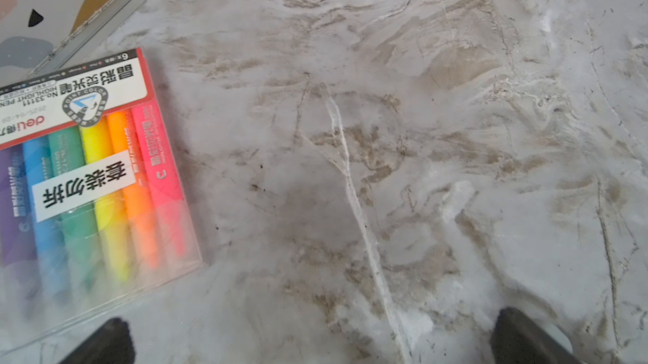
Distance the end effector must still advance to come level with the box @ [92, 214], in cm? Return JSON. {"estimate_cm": 8.8}
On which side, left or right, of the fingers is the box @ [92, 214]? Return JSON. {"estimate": "left"}
